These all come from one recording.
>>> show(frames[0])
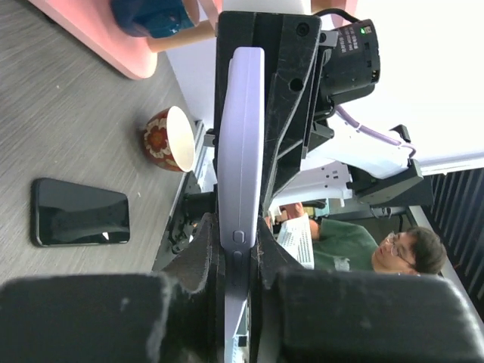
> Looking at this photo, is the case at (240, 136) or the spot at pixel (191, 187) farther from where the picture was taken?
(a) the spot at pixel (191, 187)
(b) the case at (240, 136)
(a)
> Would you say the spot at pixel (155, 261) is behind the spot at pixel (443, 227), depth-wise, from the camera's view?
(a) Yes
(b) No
(b)
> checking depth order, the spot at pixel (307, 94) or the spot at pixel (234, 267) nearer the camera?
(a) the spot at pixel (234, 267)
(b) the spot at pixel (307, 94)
(a)
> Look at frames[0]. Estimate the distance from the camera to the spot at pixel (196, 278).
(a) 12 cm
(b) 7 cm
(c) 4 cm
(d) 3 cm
(b)
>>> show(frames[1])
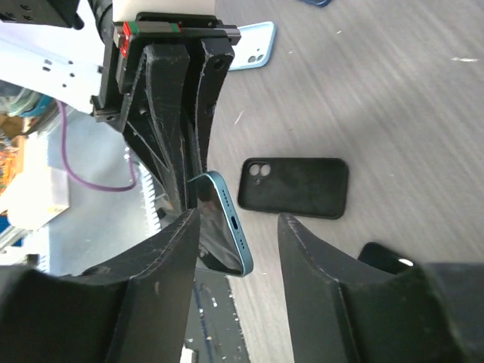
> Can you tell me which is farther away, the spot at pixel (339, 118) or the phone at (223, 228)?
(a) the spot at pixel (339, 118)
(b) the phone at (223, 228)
(a)
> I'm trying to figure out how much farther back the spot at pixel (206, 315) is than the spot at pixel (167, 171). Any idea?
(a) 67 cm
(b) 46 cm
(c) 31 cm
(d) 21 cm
(d)
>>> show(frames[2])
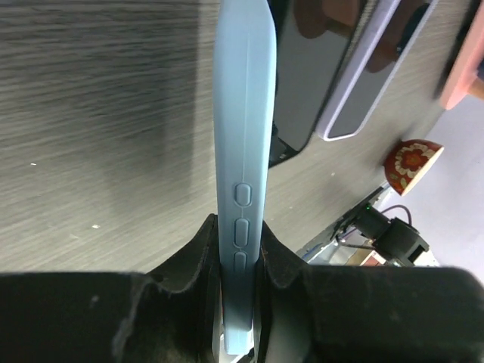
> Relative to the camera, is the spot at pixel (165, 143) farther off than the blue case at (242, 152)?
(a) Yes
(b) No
(a)
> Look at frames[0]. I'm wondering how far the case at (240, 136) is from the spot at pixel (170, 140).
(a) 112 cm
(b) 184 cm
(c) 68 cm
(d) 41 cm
(d)
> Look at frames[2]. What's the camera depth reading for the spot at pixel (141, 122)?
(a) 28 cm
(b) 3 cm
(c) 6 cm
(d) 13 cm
(d)
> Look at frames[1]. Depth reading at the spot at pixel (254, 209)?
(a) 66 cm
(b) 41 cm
(b)
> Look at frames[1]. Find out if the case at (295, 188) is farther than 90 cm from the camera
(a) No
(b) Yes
(a)
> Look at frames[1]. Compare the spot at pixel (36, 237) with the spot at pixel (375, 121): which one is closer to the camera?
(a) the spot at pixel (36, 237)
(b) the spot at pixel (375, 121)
(b)
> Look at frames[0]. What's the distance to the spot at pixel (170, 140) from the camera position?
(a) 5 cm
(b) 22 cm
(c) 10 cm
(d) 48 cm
(d)
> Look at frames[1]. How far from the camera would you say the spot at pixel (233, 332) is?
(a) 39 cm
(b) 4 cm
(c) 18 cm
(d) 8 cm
(a)
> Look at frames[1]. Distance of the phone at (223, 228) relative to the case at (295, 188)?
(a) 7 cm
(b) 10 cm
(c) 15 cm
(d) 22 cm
(d)
